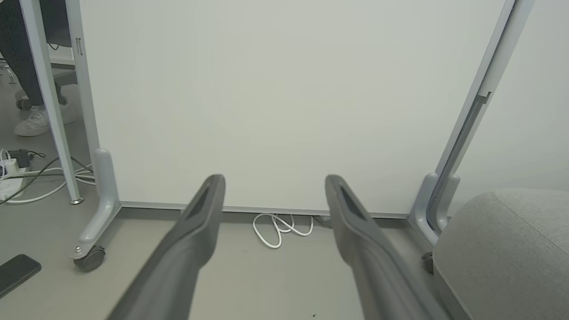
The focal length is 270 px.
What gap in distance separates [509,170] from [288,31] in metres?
0.818

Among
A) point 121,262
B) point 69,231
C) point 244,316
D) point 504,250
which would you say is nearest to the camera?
point 504,250

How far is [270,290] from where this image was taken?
65.7cm

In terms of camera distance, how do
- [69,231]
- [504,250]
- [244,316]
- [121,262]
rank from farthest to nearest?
[69,231]
[121,262]
[244,316]
[504,250]

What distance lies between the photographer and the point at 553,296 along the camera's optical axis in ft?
1.235

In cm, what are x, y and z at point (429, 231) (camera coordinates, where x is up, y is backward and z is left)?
(-22.2, -82.7, -45.3)

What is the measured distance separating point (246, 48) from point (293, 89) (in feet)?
0.472

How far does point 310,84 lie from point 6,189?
101.7 centimetres

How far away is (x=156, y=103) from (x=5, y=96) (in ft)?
5.870

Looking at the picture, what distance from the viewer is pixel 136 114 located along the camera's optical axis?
2.164ft

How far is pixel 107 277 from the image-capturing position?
24.75 inches

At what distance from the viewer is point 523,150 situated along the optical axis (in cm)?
81.0

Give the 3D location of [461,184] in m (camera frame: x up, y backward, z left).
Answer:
(-0.081, -0.861, -0.574)

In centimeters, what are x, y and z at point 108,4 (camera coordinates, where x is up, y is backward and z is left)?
(32.5, -55.1, 36.6)

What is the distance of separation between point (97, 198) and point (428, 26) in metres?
1.094

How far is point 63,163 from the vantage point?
801 millimetres

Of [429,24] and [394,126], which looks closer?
[429,24]

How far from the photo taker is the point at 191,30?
0.589 meters

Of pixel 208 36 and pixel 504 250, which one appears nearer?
pixel 504 250

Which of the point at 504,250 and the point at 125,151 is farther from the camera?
the point at 125,151

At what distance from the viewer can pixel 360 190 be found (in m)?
0.828

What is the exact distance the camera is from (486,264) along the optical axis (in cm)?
49.7

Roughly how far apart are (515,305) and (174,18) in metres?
0.842
